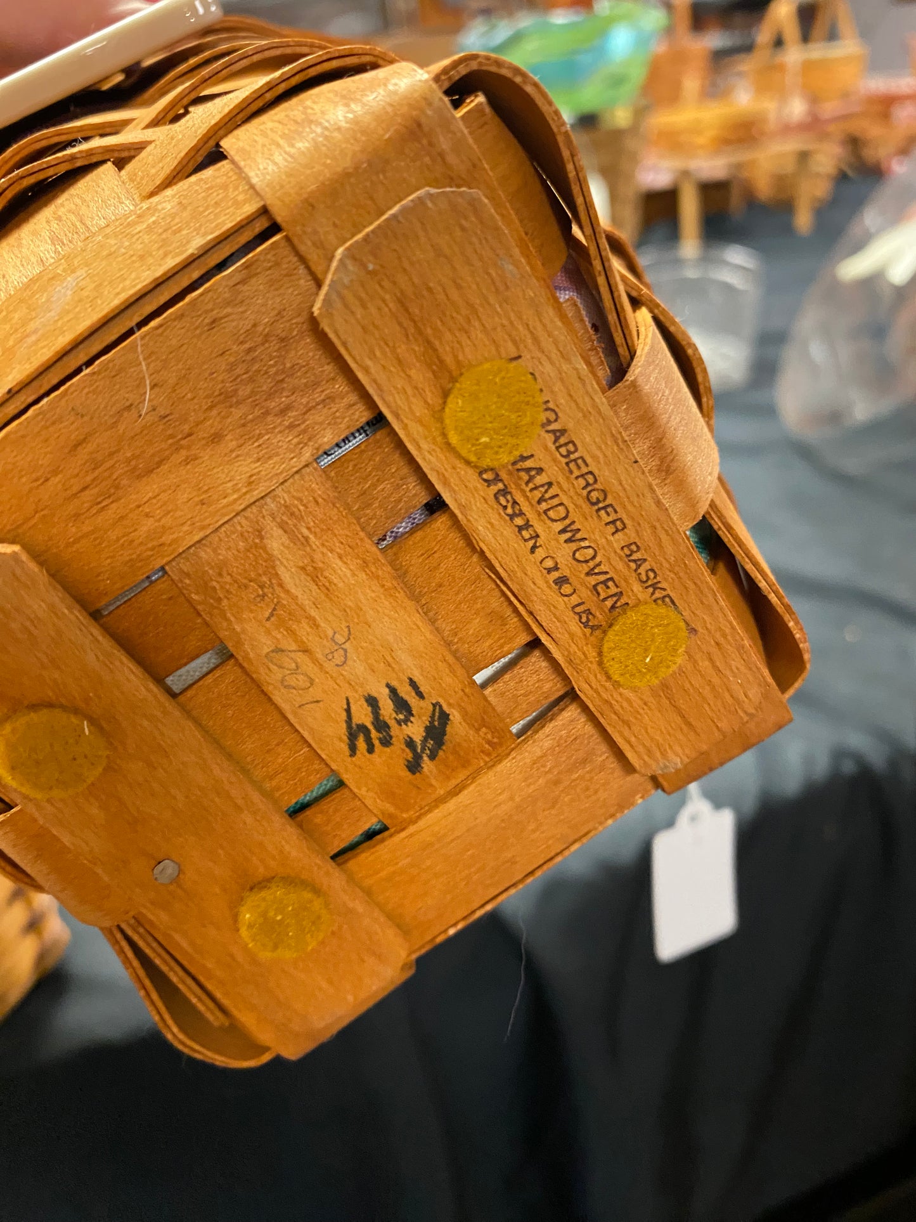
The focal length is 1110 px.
How long would the maple wood strip at 595,440 be if I held it up to a ruler?
A: 4.3 inches B: 2.6 inches
A: 4.3 inches
Quick question, how long is the white price tag?
A: 0.8 inches B: 3.0 inches C: 1.2 inches D: 1.9 inches
D: 1.9 inches
what is distance of the white price tag to the camera
A: 7.8 inches B: 12.1 inches C: 5.0 inches
B: 12.1 inches
For this image, determine the depth of the maple wood strip at 595,440.
A: 0.9 inches B: 7.8 inches C: 1.8 inches D: 3.8 inches
B: 7.8 inches
How long is it, the clear glass object at 712,302?
A: 7.0 inches B: 3.2 inches
B: 3.2 inches
Which is the closer of the two, the yellow felt dot at 494,413 or the clear glass object at 712,302?
A: the yellow felt dot B: the clear glass object
A: the yellow felt dot
Looking at the picture, what's the actual width of the yellow felt dot at 494,413 (inches)?
0.8 inches
What gripper opening do I need for the white price tag?
A: 0.9 inches B: 0.2 inches C: 0.5 inches D: 1.8 inches
A: 0.9 inches
